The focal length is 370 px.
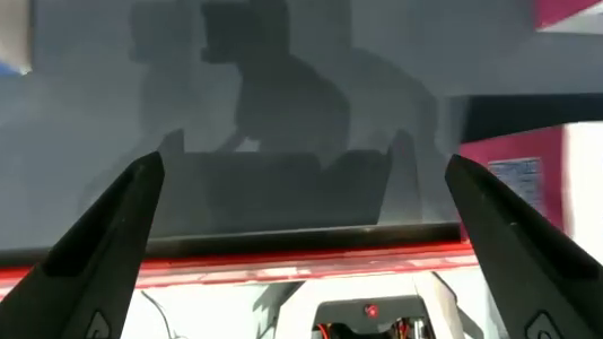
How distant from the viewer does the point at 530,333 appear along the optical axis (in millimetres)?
85

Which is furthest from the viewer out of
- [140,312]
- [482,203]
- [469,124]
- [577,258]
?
[140,312]

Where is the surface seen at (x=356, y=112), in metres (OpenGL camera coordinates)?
(0.023, 0.024, -0.159)

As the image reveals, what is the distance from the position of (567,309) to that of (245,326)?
107.1 cm

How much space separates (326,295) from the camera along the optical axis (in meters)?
0.847

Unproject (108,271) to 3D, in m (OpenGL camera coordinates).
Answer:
(-0.045, -0.024, -0.082)

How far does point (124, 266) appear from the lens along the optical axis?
0.093 metres

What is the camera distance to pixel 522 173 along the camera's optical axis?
12.8cm

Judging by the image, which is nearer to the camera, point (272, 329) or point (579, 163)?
point (579, 163)

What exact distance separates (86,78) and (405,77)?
13.3 cm

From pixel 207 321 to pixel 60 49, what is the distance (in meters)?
1.028

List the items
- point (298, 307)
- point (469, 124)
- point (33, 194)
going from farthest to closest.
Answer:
1. point (298, 307)
2. point (469, 124)
3. point (33, 194)

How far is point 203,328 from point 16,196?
3.330 ft

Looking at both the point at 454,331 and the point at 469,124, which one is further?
the point at 454,331

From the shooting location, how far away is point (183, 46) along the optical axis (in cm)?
15.1

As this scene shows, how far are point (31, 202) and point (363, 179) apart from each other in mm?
135

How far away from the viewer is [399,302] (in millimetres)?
868

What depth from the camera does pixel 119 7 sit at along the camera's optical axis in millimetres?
148

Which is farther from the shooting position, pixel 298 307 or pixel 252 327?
pixel 252 327

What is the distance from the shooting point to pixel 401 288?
2.859ft

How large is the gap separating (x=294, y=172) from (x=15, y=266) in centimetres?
11.9

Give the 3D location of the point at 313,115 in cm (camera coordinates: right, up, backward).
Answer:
(0.5, 2.2, -15.6)

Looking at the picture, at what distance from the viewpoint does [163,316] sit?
3.285ft
